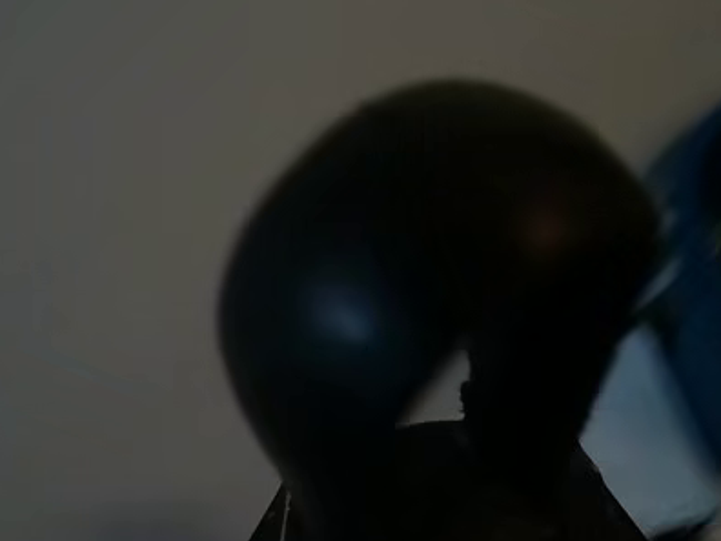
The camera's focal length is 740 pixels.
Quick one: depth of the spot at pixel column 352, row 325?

~0.054m

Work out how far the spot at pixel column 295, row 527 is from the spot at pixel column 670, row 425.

~0.597m

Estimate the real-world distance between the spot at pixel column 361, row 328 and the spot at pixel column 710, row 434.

~0.595m

